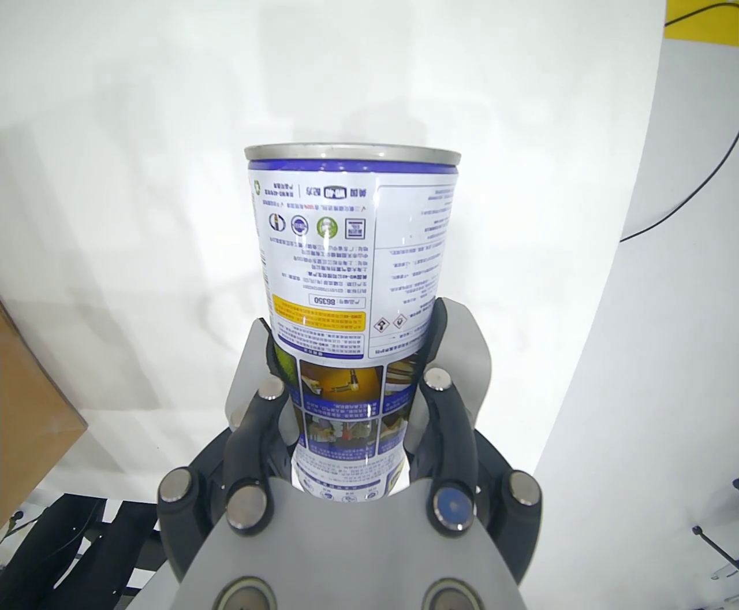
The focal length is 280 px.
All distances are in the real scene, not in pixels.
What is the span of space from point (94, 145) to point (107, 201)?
0.03m

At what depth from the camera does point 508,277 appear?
0.556ft

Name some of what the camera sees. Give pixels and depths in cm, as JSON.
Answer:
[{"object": "spray can", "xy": [351, 241], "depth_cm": 6.8}]

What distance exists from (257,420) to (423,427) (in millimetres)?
47

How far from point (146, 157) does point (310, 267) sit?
14.8 centimetres

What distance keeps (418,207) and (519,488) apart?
0.240 feet

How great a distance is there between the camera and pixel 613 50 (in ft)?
0.37

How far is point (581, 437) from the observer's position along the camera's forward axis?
115.0 centimetres

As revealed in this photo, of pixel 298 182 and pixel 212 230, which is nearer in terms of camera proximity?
pixel 298 182

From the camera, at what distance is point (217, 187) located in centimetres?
15.3

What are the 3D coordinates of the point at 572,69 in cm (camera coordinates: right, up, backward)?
(9.4, 10.6, -11.8)

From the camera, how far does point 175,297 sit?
0.19 metres

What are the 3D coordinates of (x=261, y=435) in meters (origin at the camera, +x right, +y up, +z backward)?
(-0.027, -0.035, -0.072)

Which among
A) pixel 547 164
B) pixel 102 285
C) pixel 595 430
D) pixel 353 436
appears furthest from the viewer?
pixel 595 430

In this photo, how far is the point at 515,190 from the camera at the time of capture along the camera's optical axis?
0.477 ft

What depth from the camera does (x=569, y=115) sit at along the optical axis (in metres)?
0.13

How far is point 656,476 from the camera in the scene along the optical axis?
1.30 meters

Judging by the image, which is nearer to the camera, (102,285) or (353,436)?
(353,436)
